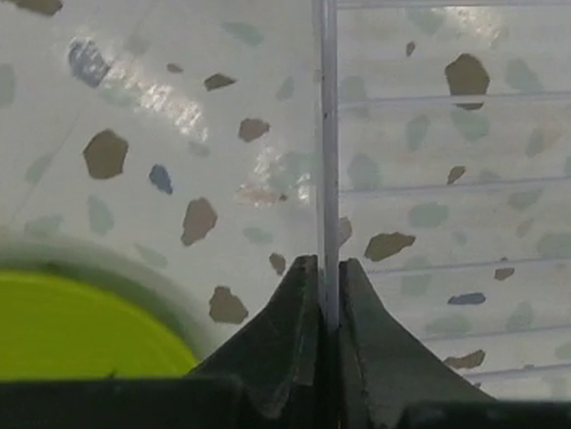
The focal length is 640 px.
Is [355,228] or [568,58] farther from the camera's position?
[355,228]

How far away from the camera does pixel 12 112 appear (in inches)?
8.54

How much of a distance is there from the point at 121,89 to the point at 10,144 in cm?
4.4

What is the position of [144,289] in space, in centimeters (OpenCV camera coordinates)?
(-5.5, 2.9, 25.4)

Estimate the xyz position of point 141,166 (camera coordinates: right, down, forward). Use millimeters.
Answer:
(-51, -17, 229)

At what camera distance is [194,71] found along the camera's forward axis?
0.21 meters

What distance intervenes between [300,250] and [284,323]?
152mm

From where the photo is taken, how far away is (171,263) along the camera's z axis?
249mm

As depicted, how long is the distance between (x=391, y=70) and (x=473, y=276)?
0.10m

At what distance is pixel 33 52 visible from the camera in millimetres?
208

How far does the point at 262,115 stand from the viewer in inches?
8.75

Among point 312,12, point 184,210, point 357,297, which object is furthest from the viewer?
point 184,210

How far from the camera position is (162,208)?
238mm

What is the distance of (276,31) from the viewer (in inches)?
8.21

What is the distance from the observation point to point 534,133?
23.1 cm

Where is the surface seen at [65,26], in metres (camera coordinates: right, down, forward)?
(-0.070, -0.060, 0.204)

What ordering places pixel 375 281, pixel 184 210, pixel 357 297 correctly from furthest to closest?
1. pixel 375 281
2. pixel 184 210
3. pixel 357 297

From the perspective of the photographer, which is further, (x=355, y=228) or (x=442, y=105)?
(x=355, y=228)

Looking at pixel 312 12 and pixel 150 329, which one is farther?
pixel 150 329

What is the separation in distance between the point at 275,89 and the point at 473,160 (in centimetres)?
8.0

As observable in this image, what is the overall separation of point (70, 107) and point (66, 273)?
67mm

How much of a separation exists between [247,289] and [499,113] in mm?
119

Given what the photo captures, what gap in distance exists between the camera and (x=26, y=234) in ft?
0.79
